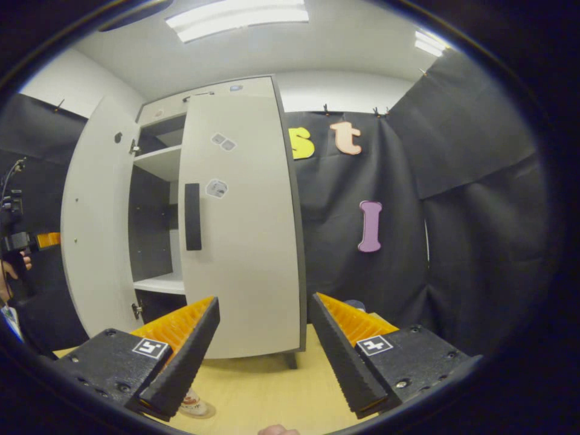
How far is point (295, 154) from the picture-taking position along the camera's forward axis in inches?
41.42

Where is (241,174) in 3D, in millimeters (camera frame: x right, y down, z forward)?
(-110, -113, 427)

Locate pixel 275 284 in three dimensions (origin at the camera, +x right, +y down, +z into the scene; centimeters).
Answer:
(-3.0, 17.5, 42.0)

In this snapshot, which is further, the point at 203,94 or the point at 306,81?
the point at 306,81

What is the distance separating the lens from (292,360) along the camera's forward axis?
48.6cm

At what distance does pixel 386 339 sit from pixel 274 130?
0.523 meters

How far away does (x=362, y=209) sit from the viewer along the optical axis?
39.15 inches

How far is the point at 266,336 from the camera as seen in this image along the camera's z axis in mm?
398

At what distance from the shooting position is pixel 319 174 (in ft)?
3.397

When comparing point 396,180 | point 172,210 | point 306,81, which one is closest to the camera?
point 172,210

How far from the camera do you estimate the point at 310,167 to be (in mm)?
1046

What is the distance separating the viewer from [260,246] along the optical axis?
0.421 metres

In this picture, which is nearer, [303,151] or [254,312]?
[254,312]

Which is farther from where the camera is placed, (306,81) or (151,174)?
(306,81)

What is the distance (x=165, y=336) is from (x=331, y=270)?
981 millimetres

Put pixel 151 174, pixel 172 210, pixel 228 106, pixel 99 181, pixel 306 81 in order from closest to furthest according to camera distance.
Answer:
pixel 99 181 < pixel 228 106 < pixel 151 174 < pixel 172 210 < pixel 306 81

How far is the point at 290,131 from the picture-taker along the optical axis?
1081 mm

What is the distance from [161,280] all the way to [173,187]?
452 millimetres

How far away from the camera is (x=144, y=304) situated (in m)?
0.435

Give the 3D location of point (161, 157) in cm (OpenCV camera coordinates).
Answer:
(-38.6, -21.8, 47.4)

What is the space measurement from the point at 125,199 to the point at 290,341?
26.04 inches

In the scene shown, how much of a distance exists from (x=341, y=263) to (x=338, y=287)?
153 millimetres

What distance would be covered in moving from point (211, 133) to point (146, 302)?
2.068 ft
